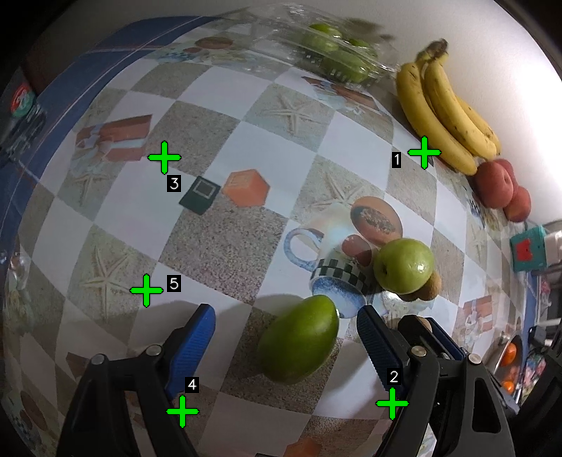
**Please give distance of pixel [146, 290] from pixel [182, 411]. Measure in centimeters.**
It comes to 8.6 centimeters.

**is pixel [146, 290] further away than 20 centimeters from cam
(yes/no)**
no

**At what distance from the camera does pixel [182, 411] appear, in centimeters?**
10.2 centimeters, roughly.

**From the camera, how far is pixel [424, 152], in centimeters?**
It's roughly 20.1 centimeters from the lens.

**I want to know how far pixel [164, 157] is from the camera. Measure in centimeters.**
13.3 centimeters.

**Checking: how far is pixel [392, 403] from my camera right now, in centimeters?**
That's 13.5 centimeters.

